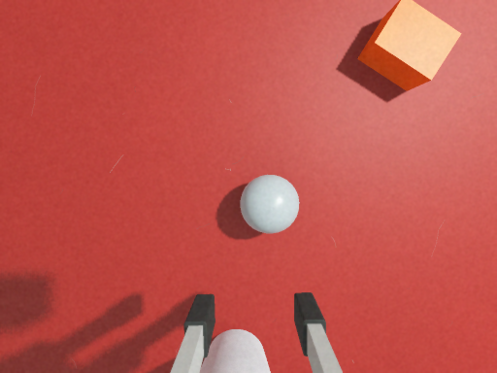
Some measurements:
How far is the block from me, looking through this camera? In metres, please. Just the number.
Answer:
0.180
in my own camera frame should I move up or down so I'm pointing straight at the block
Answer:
up
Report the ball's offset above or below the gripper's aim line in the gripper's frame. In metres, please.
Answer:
up: 0.044
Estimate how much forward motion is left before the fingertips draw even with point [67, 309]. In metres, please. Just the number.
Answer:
0.087
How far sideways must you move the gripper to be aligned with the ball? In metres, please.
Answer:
right: 0.010
